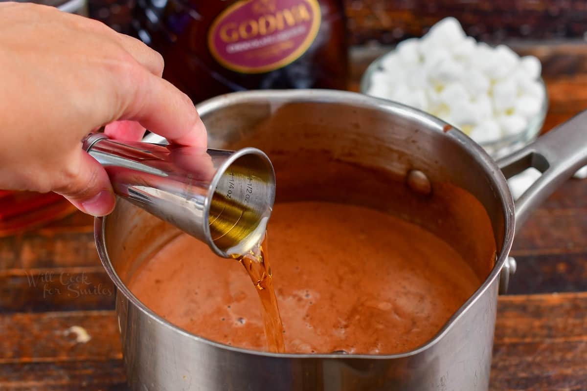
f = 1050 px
- deeper object, the pile of marshmallow vs the stainless steel jigger: pile of marshmallow
- the glass bowl or the pot rim in front: pot rim
- pixel (340,63) to pixel (304,154) dist (centimetres): 9.9
- pixel (410,249) depth estimate (centimetres): 53.1
- pixel (351,178) camera distance (centimetres): 54.4
- pixel (304,154) distance from lens (centimetres): 53.3
